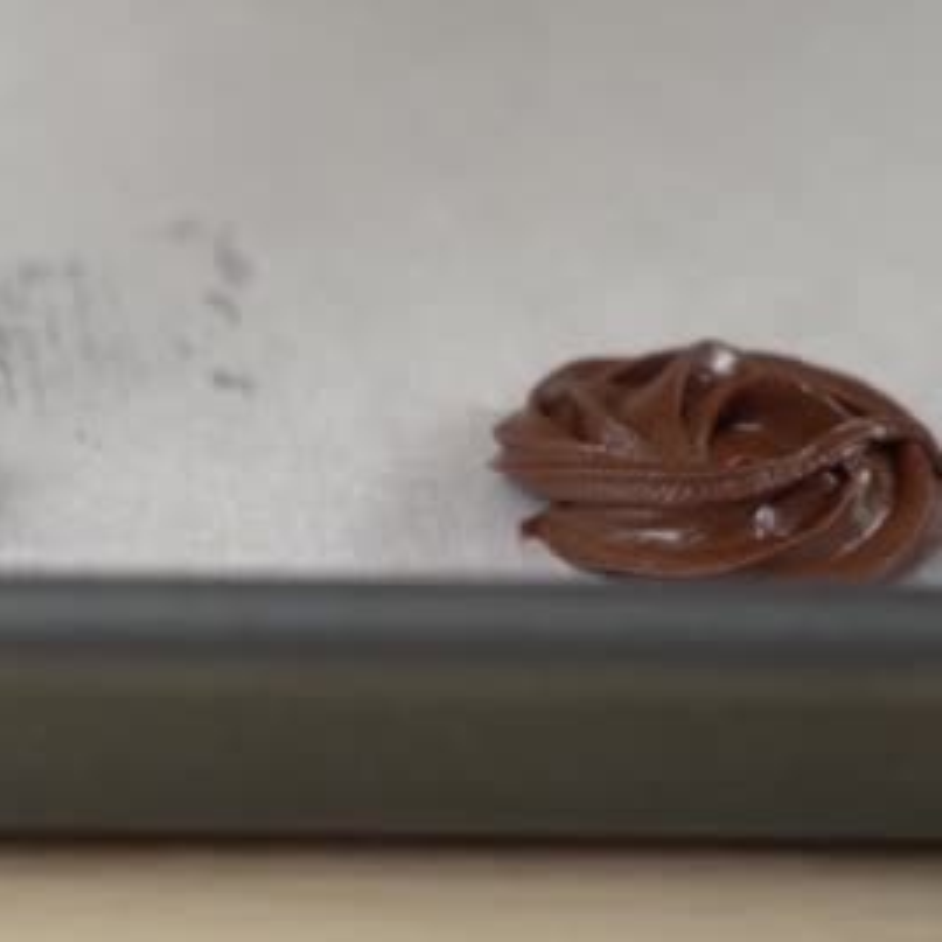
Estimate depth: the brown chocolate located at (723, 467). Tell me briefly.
The brown chocolate located at (723, 467) appears at a camera distance of 41.0 cm.

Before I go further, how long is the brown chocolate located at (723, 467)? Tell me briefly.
Measured end to end, the brown chocolate located at (723, 467) is approximately 4.0 cm.

